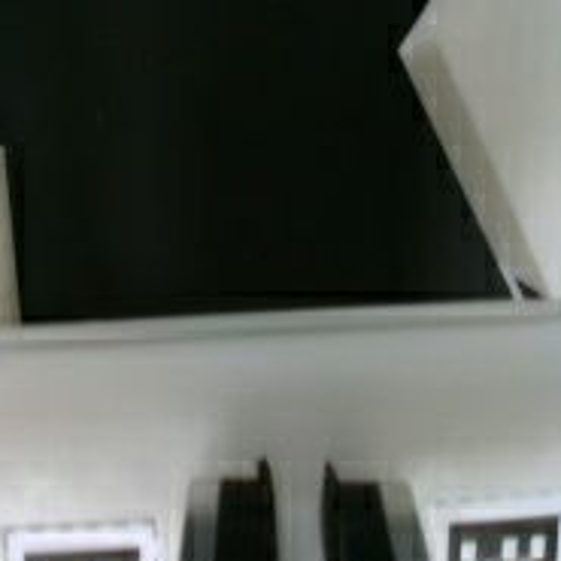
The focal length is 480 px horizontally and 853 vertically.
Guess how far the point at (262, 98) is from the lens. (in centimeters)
14.0 cm.

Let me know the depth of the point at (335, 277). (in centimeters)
14.8 cm.

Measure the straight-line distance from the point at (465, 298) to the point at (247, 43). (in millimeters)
80 mm.

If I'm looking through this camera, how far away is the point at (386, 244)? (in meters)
0.147 m.

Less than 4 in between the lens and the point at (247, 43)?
No.

